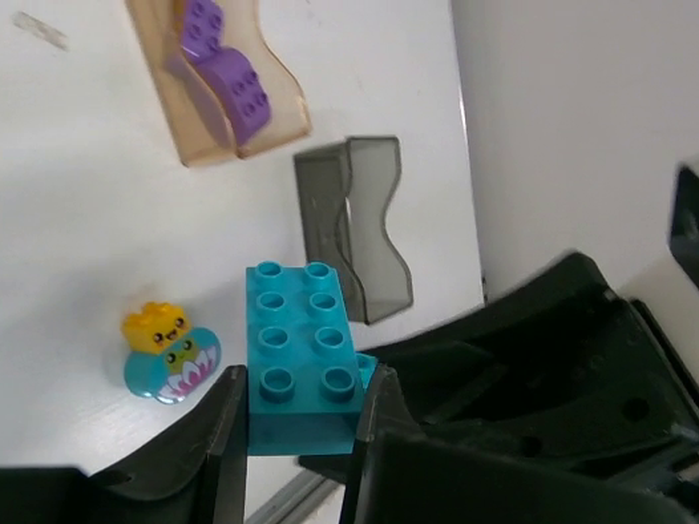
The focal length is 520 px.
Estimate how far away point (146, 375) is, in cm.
34.0
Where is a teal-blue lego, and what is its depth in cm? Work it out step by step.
Pixel: (304, 389)
Edges: (247, 359), (356, 357)
Size in pixels = √((356 - 247)² + (359 - 357)²) = 109 px
Actual size ≈ 3.1 cm
Depth = focal length · actual size / size in pixels = 520 · 3.1 / 109 = 14.8 cm
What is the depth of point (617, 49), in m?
0.627
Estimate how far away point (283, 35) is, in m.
0.451
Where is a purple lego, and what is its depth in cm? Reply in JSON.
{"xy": [227, 72], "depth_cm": 35.8}
